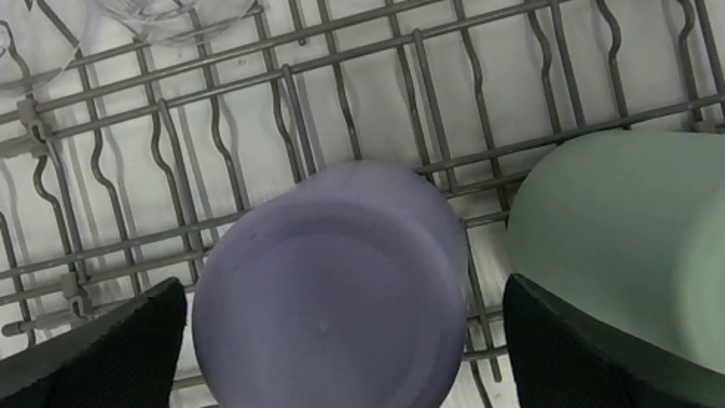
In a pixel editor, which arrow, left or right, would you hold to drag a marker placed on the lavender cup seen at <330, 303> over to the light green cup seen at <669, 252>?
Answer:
right
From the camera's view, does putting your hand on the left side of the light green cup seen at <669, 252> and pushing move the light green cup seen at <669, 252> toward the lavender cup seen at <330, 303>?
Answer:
no
